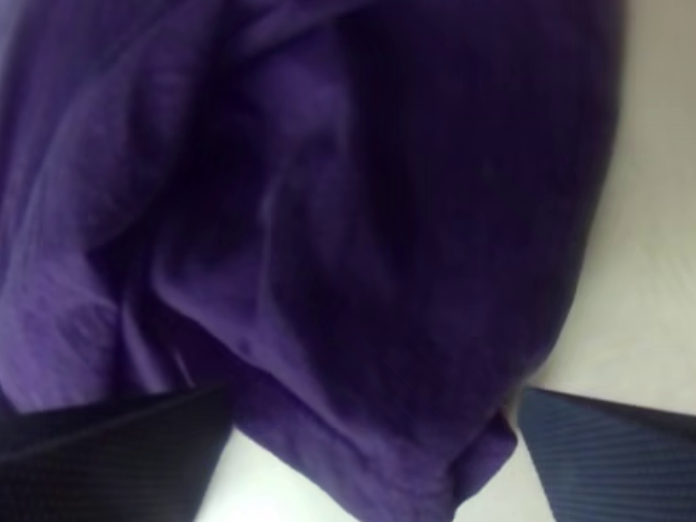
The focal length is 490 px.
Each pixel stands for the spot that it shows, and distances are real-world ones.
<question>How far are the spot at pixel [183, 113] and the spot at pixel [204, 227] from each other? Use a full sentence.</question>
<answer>As the crow flies, the spot at pixel [183, 113] to the spot at pixel [204, 227] is 36 mm.</answer>
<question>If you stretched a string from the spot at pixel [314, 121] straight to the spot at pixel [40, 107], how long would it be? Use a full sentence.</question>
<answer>The Euclidean distance from the spot at pixel [314, 121] to the spot at pixel [40, 107] measures 130 mm.</answer>
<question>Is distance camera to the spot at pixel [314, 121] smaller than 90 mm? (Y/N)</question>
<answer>N</answer>
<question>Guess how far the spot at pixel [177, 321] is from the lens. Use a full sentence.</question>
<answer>The z-distance from the camera to the spot at pixel [177, 321] is 146 mm.</answer>
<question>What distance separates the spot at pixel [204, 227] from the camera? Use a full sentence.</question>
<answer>The camera sees the spot at pixel [204, 227] at a depth of 147 mm.</answer>
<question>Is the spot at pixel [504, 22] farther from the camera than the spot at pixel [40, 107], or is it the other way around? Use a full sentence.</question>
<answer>Seen from the camera, of the spot at pixel [504, 22] and the spot at pixel [40, 107] the further one is the spot at pixel [40, 107].</answer>
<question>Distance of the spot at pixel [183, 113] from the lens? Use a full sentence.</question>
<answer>In this image, the depth of the spot at pixel [183, 113] is roughly 141 mm.</answer>
